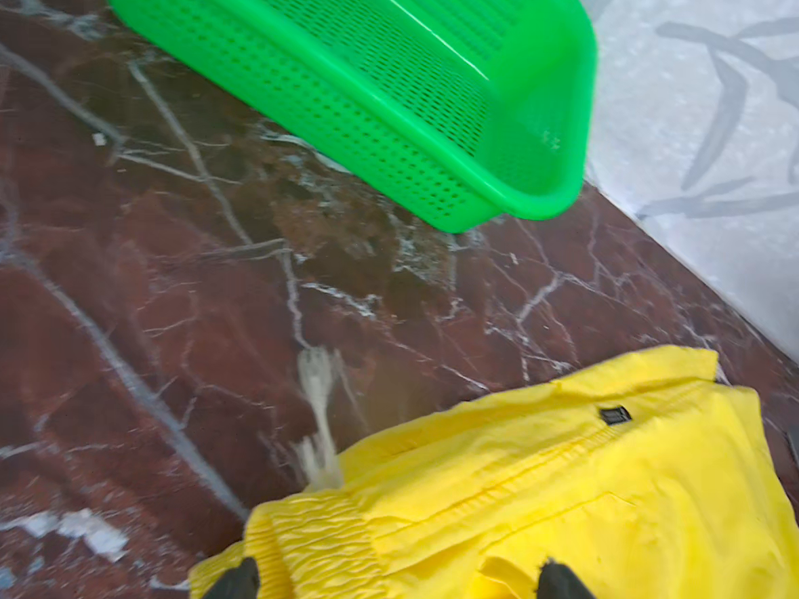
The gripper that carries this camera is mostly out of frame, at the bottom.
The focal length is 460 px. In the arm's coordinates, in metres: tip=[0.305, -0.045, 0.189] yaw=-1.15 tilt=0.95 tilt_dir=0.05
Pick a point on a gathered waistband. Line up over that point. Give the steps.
Gathered waistband: pixel (324, 561)
Where the gripper would land: (274, 562)
Error right in the picture ≈ 0.022 m
Error up in the picture ≈ 0.000 m
Picture right, in the arm's axes = (cos(yaw), sin(yaw)) = (cos(-1.15), sin(-1.15)) = (0.408, -0.913)
Picture up, in the arm's axes = (-sin(yaw), cos(yaw)) = (0.913, 0.408)
Move = error right · picture right + error up · picture up = 0.022 · (0.408, -0.913) + 0.000 · (0.913, 0.408) = (0.009, -0.020) m
Goal = tip + move = (0.305, -0.045) + (0.009, -0.020) = (0.314, -0.065) m
Distance to move = √(0.009² + (-0.020)²) = 0.022 m
Lined up before the move (within 0.02 m)? 0.022 ≥ 0.02, so no
